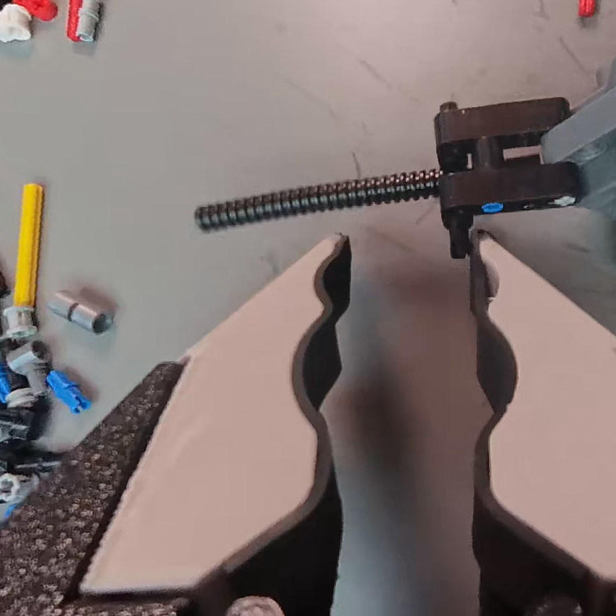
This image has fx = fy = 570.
Question: Estimate the extra distance from the camera to the point at column 103, row 409 compared with the point at column 420, row 482. Give it in cm. Reply in plain English.
Answer: Subtracting the depth of the point at column 420, row 482 from that of the point at column 103, row 409 gives 4 cm.

Question: Please compare the point at column 369, row 141 and the point at column 271, row 434 and say which is nearer to the camera. Reply in plain English.
Answer: For the point at column 369, row 141 versus the point at column 271, row 434, closer to the camera is the point at column 271, row 434.

Question: How much distance separates the camera from the point at column 543, row 298? Give it in cm. Reply in plain English.
Answer: The point at column 543, row 298 is at a depth of 10 cm.

Question: Figure out whether the point at column 143, row 322 or the point at column 521, row 111 is nearer the camera. Reply in plain English.
Answer: Comparing the point at column 521, row 111 with the point at column 143, row 322, the nearer to the camera is the point at column 521, row 111.

Question: How far do you reckon the point at column 143, row 322 is from the point at column 369, row 141? Give it in cm. Reply in plain English.
Answer: The distance of the point at column 143, row 322 from the point at column 369, row 141 is about 9 cm.

Question: Measure the point at column 271, row 434 to the point at column 420, row 482, straight line. Give it in cm. Reply in plain English.
Answer: Going straight from the point at column 271, row 434 to the point at column 420, row 482 covers 7 cm.

